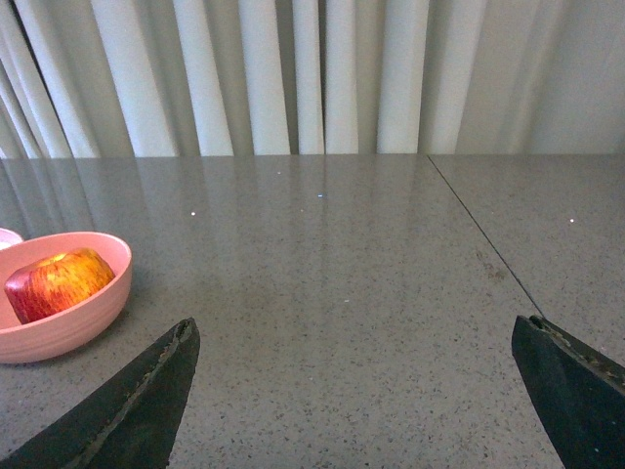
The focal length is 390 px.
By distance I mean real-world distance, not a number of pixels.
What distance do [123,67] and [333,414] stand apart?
2.120 ft

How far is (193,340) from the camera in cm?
9.5

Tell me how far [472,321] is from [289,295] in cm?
16.2

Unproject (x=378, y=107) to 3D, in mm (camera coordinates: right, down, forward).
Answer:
(119, -238, 704)

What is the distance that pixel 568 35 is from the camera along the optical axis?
0.638 meters

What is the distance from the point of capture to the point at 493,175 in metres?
0.614

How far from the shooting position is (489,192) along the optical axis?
21.99 inches

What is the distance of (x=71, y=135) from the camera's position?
27.73 inches

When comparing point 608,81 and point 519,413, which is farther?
point 608,81

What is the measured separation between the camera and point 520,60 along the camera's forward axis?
0.658 meters

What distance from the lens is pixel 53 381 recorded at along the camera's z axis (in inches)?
11.09

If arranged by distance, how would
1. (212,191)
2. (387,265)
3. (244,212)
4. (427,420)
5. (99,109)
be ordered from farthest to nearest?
(99,109) → (212,191) → (244,212) → (387,265) → (427,420)

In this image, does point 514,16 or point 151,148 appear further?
point 151,148

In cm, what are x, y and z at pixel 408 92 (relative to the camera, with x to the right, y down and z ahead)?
(16.4, -25.2, 66.5)

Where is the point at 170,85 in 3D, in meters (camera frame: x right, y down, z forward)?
(-0.253, -0.273, 0.685)

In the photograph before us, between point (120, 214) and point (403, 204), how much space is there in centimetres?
38.2

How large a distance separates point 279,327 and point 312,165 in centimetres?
39.2

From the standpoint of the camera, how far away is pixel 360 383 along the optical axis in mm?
275

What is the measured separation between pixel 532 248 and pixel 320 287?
0.244 m

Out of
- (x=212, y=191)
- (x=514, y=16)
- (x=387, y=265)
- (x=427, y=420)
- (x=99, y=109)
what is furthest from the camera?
(x=99, y=109)

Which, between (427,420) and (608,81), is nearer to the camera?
(427,420)

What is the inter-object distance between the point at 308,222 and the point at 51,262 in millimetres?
278

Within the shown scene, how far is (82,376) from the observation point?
0.285m
